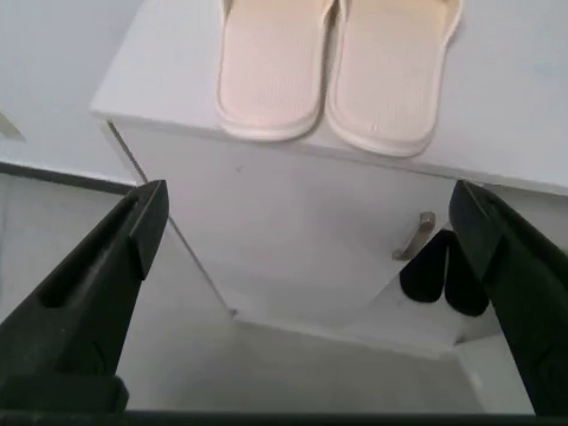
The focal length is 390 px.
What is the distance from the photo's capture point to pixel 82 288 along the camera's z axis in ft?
0.27

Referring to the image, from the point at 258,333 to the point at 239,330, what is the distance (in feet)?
0.17

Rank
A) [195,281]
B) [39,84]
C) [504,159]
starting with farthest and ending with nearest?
[195,281]
[39,84]
[504,159]

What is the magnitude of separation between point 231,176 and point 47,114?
73.0 cm

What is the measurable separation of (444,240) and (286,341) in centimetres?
52.4

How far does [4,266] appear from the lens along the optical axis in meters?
1.09

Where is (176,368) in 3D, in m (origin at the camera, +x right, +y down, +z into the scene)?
(-0.281, 0.406, 1.002)

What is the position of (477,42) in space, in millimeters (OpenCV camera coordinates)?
(164, -146, 325)

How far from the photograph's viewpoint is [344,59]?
279 mm

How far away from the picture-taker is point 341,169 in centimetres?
29.7

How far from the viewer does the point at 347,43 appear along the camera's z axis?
0.28 metres

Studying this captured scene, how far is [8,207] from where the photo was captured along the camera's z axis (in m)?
1.14

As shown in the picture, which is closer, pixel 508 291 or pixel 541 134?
pixel 508 291

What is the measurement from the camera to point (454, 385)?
101.1cm

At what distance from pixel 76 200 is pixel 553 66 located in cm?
118.4

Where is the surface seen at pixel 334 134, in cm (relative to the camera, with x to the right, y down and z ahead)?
(3.5, -5.6, 27.5)

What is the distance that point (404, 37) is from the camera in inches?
11.41

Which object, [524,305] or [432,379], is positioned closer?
[524,305]

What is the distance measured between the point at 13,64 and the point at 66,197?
1.642ft

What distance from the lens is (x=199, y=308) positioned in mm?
1053

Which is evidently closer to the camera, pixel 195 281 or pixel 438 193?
pixel 438 193

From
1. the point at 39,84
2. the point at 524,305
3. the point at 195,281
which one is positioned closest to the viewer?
the point at 524,305

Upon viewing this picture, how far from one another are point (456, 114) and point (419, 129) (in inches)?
1.73
